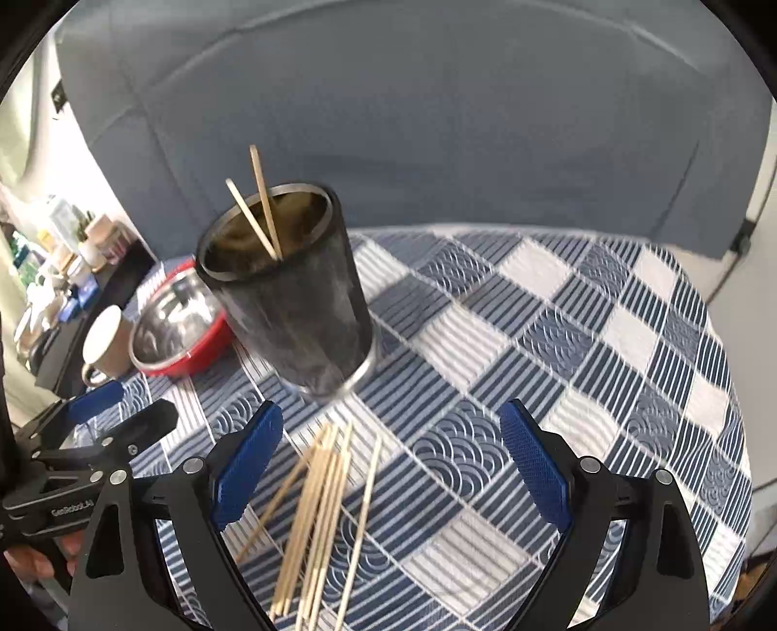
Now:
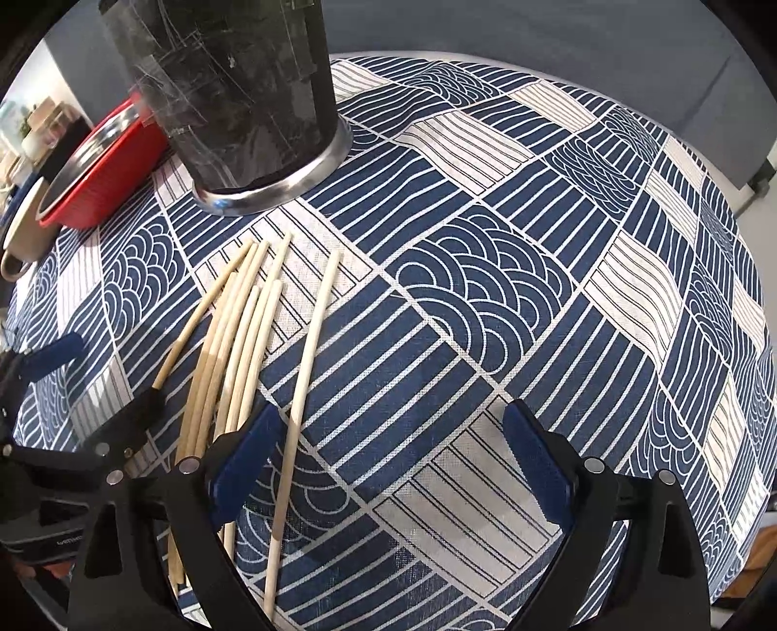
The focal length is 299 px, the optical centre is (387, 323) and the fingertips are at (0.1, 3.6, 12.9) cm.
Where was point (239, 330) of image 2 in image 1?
[327, 478]
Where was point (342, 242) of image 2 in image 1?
[382, 428]
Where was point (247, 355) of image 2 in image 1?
[334, 492]
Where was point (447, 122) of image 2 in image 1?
[447, 320]
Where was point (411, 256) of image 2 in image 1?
[422, 439]
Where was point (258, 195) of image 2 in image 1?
[327, 389]
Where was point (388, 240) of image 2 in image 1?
[409, 427]
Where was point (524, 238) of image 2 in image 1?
[492, 418]
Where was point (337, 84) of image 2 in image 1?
[367, 275]
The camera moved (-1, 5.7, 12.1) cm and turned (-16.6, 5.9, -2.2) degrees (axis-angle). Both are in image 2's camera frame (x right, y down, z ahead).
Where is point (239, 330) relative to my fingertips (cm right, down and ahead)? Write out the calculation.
Match in image 1: (327, 478)
Lens distortion: large, but it has little effect on this depth
Corrected for the turn = (327, 478) rotated by (16.6, -5.9, 2.2) degrees = (298, 380)
Shift in x = 298 - 239 = 59 px
Pixels from centre = 298 - 387 = -89 px
Depth = (focal length · move right - pixels from centre · move ahead) / shift = (299 · (-1) - (-89) · 12.1) / 59 = (-299 - (-1076.9)) / 59 = 777.9 / 59 = 13.2 cm
Right of the camera ≈ -7.1 cm
Down from the camera ≈ 0.3 cm
From the fingertips = (right, down, depth) - fingertips = (-7.1, 0.3, 13.2) - (0.1, 3.6, 12.9) = (-7.2, -3.3, 0.3) cm
Between the fingers? no
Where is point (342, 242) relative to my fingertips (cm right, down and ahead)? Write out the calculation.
Match in image 1: (382, 428)
Lens distortion: too large to triangulate
Estimated depth ≈ 14.4 cm
Right of the camera = (x - centre x) · depth / focal length = (342 - 387) · 14.4 / 299 = -2.2 cm
Down from the camera = (y - centre y) · depth / focal length = (242 - 323) · 14.4 / 299 = -3.9 cm
From the fingertips = (right, down, depth) - fingertips = (-2.2, -3.9, 14.4) - (0.1, 3.6, 12.9) = (-2.3, -7.5, 1.5) cm
Between the fingers? no
